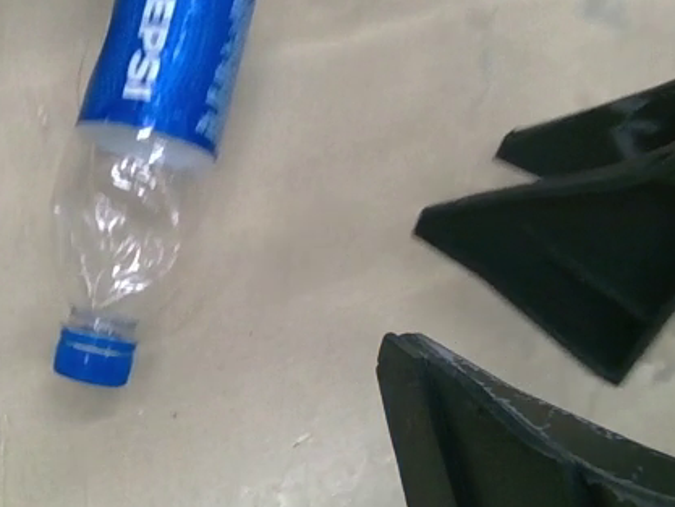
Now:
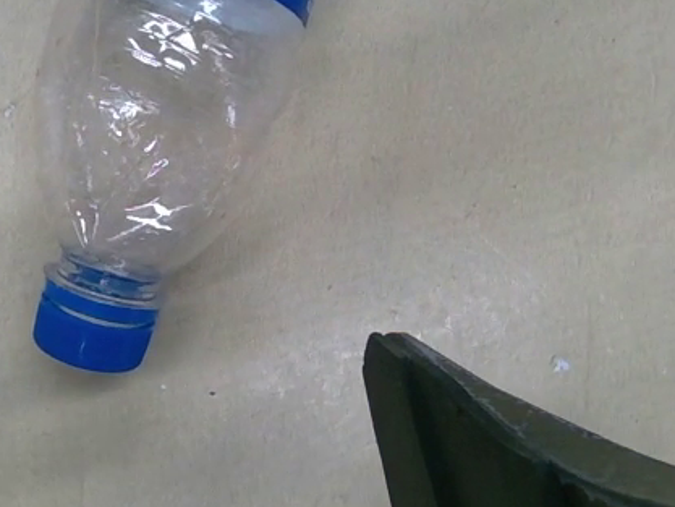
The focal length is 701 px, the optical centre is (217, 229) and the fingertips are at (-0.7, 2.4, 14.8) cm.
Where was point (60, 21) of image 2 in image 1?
[65, 166]
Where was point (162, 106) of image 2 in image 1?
[132, 213]
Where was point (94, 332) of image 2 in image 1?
[93, 357]
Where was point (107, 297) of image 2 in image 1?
[102, 335]
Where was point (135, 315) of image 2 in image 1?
[121, 346]
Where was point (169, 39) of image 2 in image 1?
[134, 173]
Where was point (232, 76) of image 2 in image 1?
[173, 193]
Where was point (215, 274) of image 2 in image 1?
[170, 330]
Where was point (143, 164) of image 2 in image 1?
[121, 249]
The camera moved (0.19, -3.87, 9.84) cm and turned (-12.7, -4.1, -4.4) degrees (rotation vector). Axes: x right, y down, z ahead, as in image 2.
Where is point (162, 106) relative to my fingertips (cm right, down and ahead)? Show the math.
In image 1: (132, 213)
Lens distortion: small
Corrected for the turn = (132, 213) rotated by (12.7, 4.1, 4.4) degrees = (188, 50)
Disparity in y = 50 - 106 = -56 px
Pixels from centre = 50 - 229 = -179 px
Depth = (focal length * move down - pixels from centre * move ahead) / disparity = (701 * (-3.87) - (-179) * 9.84) / (-56) = (-2712.87 - (-1761.36)) / (-56) = -951.51 / (-56) = 17.0 cm
Right of the camera = (x - centre x) * depth / focal length = (162 - 217) * 17.0 / 701 = -1.3 cm
Down from the camera = (y - centre y) * depth / focal length = (106 - 229) * 17.0 / 701 = -3.0 cm
Offset = (right, down, depth) - fingertips = (-1.3, -3.0, 17.0) - (-0.7, 2.4, 14.8) = (-0.6, -5.4, 2.2) cm
Would the fingertips close on that exact spot? no
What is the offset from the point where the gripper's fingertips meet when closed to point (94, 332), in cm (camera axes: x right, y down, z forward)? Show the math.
In image 1: (93, 357)
Lens distortion: small
Corrected for the turn = (93, 357) rotated by (12.7, 4.1, 4.4) degrees = (142, 192)
Disparity in y = 192 - 332 = -140 px
Pixels from centre = 192 - 229 = -37 px
Depth = (focal length * move down - pixels from centre * move ahead) / disparity = (701 * (-3.87) - (-37) * 9.84) / (-140) = (-2712.87 - (-364.08)) / (-140) = -2348.79 / (-140) = 16.8 cm
Right of the camera = (x - centre x) * depth / focal length = (94 - 217) * 16.8 / 701 = -2.9 cm
Down from the camera = (y - centre y) * depth / focal length = (332 - 229) * 16.8 / 701 = 2.5 cm
Offset = (right, down, depth) - fingertips = (-2.9, 2.5, 16.8) - (-0.7, 2.4, 14.8) = (-2.2, 0.1, 2.0) cm
Would the fingertips close on that exact spot? maybe
